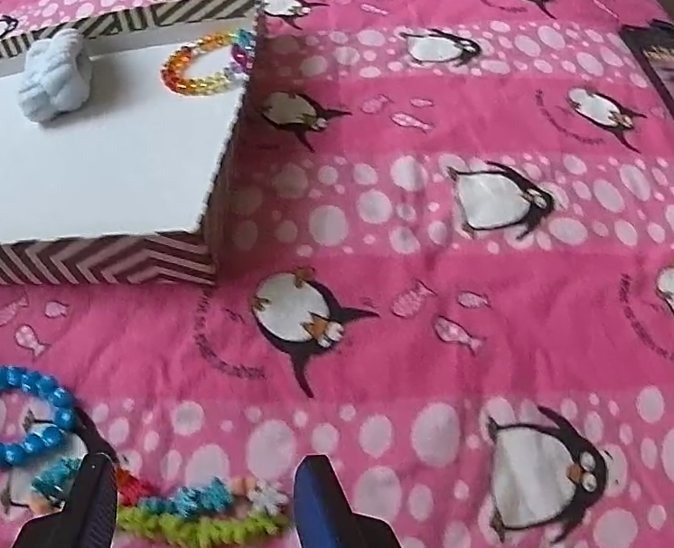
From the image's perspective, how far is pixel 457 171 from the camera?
28.2cm

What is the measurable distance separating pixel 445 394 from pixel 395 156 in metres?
0.13

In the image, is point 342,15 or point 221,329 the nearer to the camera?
point 221,329

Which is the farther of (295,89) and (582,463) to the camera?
(295,89)

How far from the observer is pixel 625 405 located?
20.3 cm

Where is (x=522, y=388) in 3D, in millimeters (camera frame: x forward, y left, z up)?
(209, -75, -42)

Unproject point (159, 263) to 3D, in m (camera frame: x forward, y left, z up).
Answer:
(0.228, 0.075, 0.005)

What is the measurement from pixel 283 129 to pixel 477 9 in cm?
19.5

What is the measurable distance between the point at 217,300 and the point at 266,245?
0.120 feet

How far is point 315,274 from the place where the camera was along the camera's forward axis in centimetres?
24.6

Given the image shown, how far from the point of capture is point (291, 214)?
0.27 metres

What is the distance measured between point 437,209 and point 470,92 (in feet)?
0.33

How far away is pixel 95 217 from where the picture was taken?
274mm

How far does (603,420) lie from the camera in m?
0.20

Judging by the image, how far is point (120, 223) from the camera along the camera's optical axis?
0.27 metres

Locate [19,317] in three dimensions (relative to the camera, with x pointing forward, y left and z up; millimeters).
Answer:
(239, 153, -20)

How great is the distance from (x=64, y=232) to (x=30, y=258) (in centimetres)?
4.6

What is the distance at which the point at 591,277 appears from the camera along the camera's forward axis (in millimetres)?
240

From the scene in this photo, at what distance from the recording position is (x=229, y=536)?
171 millimetres

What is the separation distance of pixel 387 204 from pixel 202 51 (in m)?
0.19

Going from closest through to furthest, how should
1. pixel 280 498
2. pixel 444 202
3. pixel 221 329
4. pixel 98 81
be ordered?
pixel 280 498 → pixel 221 329 → pixel 444 202 → pixel 98 81

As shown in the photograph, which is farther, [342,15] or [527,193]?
[342,15]

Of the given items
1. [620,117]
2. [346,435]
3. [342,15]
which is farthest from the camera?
[342,15]
